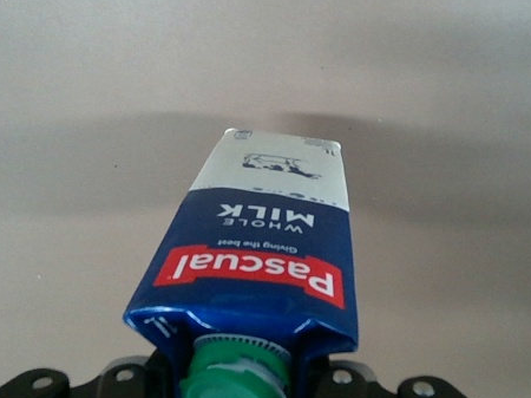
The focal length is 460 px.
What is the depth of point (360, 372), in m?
0.120
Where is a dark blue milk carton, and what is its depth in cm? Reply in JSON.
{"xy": [244, 295], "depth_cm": 12.5}
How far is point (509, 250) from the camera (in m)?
0.438
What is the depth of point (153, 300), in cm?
12.3
